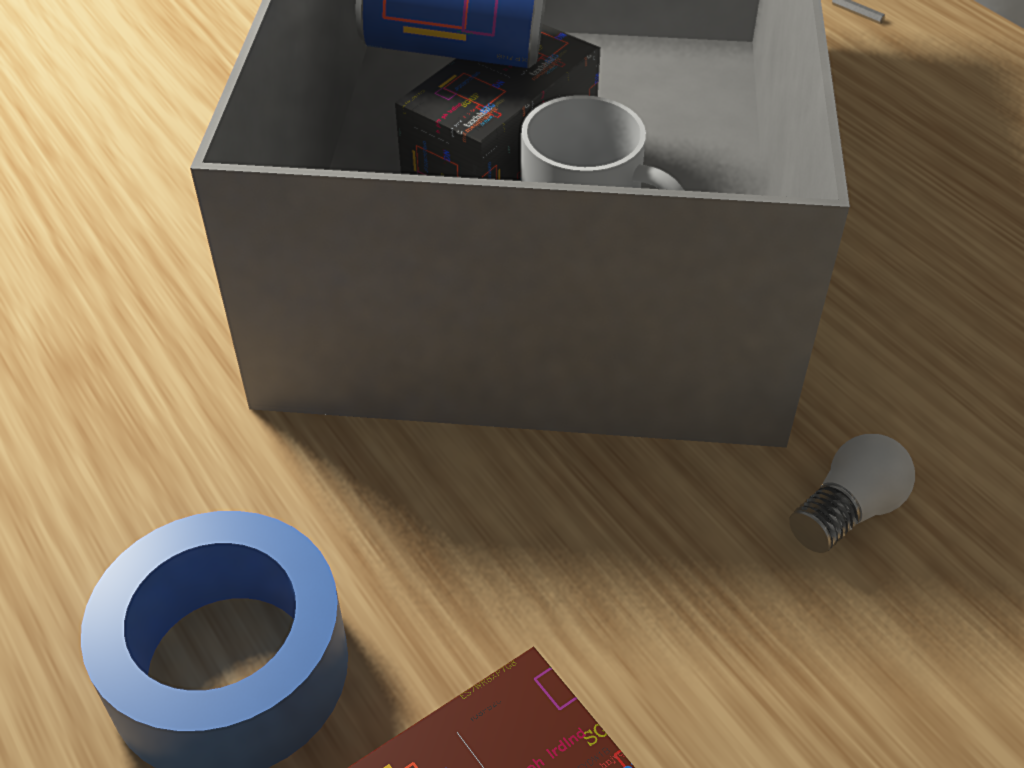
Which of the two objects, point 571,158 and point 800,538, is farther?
point 571,158

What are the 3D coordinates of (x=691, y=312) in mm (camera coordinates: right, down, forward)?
(88, -35, 604)

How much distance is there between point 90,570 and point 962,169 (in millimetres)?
611

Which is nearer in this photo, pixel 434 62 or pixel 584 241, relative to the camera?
pixel 584 241

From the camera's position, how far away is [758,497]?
65.1cm

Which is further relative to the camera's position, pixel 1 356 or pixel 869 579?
pixel 1 356

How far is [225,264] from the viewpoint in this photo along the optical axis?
0.610m

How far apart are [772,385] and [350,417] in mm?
232

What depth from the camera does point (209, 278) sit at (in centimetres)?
76.4

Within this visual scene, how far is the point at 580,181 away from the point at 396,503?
0.701 feet

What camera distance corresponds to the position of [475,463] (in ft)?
2.186

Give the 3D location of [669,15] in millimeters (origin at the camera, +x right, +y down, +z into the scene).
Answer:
(119, -277, 925)

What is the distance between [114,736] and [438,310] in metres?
0.252

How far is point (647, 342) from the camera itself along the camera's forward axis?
2.043ft

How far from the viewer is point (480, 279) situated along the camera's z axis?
1.972ft

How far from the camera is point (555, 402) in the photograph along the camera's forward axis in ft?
2.177

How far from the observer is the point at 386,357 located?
65.0 centimetres
